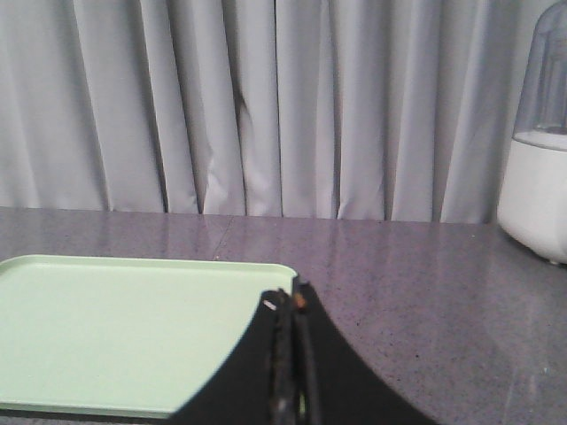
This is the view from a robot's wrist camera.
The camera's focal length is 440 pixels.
What left-right shift would put the TCP in line with the light-green tray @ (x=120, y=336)? Roughly is fine.
left by 16 cm
How far away along the pointing direction is the light-green tray from the gripper fingertips? Roughly is fine.
25 cm
In the gripper's frame of reference, is the light-green tray up or down from the jaws' axis, and how much? Roughly is fine.
down by 20 cm
